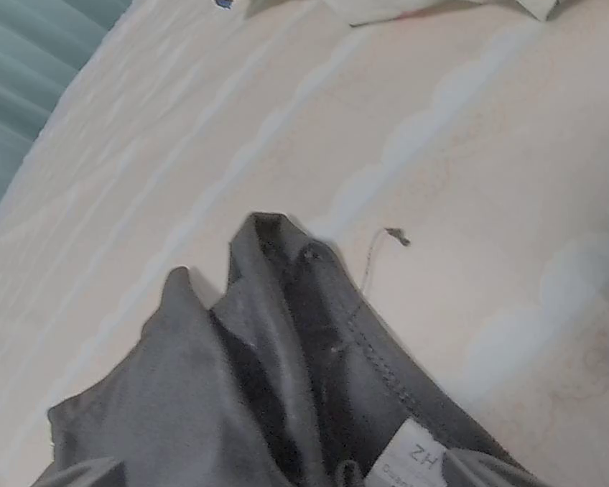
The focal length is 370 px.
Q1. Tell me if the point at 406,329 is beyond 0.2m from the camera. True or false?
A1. false

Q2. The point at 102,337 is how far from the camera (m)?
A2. Close to 0.220m.

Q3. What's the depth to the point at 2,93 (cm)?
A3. Estimated at 106.9cm.

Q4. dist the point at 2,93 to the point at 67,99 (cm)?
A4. Just about 62.6cm.

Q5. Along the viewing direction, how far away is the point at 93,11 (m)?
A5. That's 1.062m.

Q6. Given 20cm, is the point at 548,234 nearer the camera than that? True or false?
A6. true

